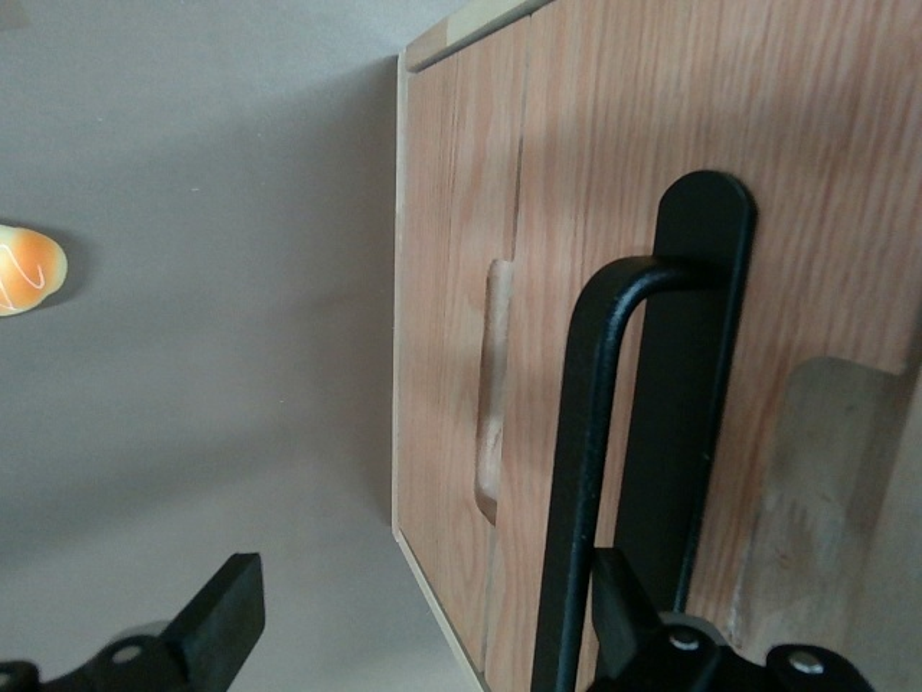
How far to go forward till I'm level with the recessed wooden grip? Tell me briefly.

Close to 4.1 in.

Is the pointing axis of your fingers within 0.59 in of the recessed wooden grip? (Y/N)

N

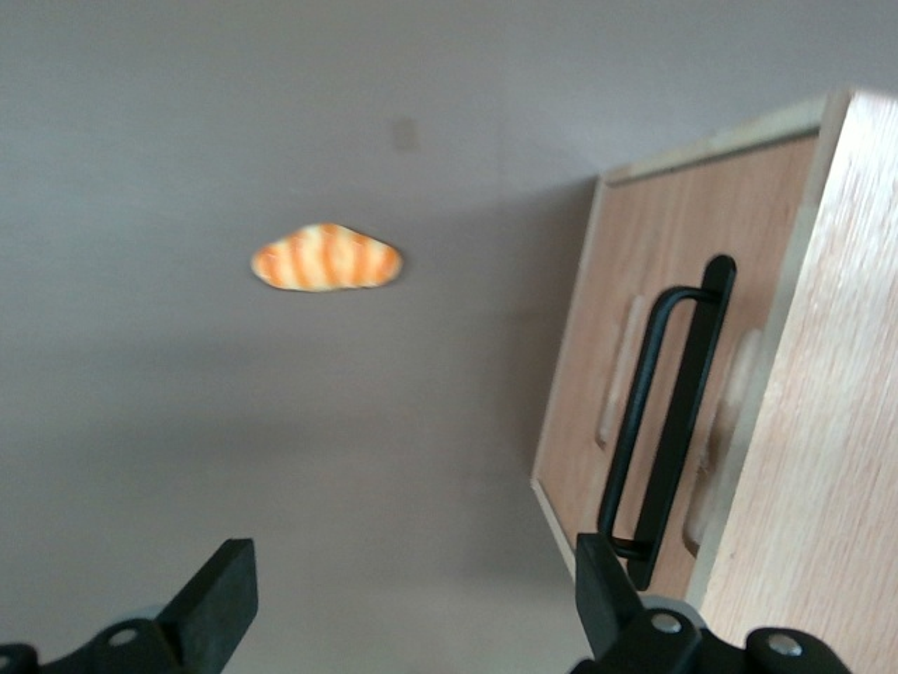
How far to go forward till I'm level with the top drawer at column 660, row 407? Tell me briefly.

Close to 7.3 in.

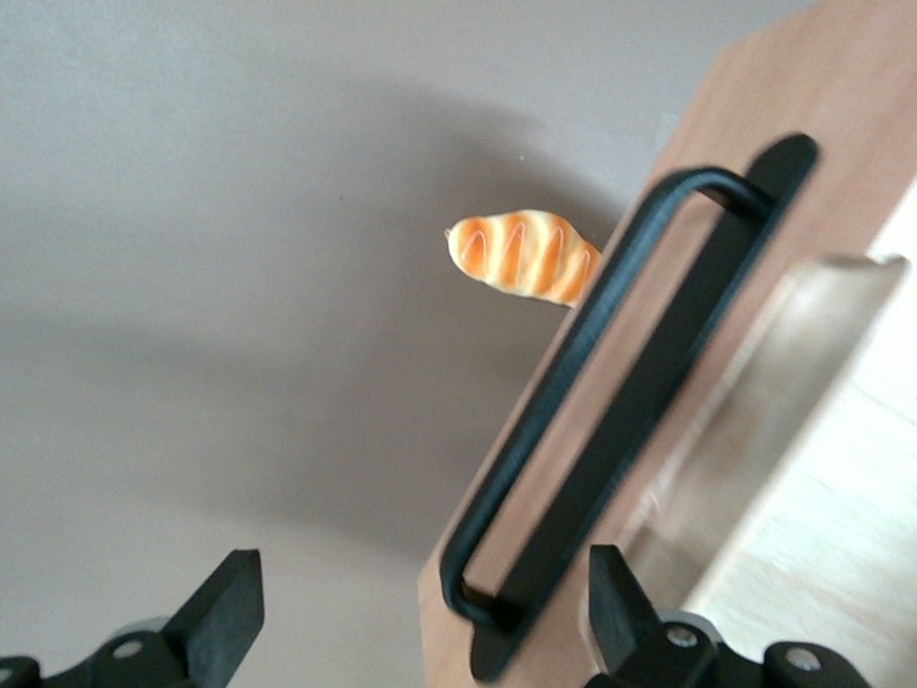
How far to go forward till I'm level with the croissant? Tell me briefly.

Close to 9.2 in.

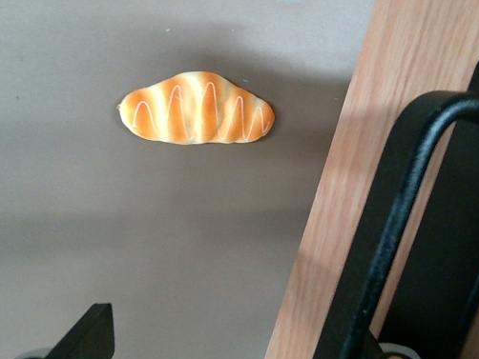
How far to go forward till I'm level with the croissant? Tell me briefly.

Close to 5.9 in.

